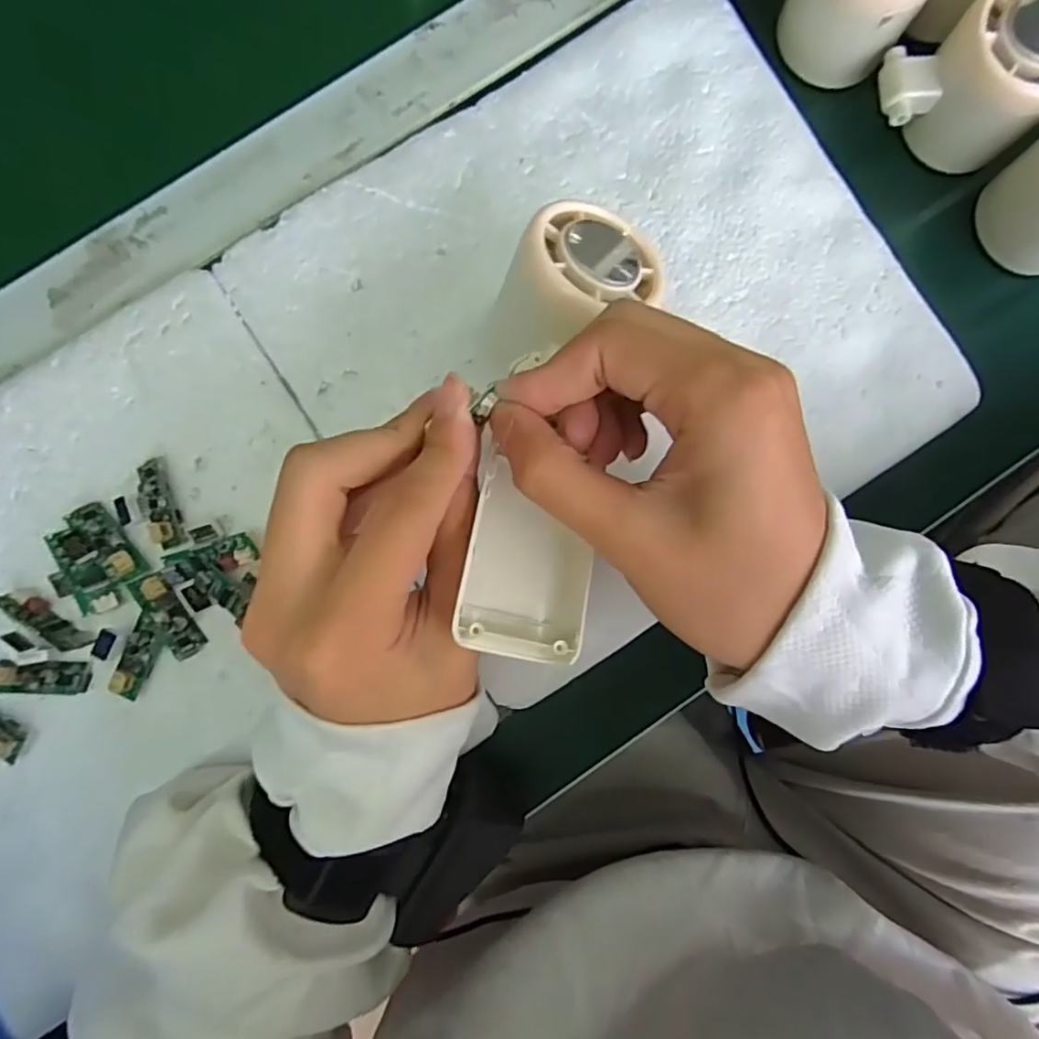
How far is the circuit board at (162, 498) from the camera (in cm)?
26.1
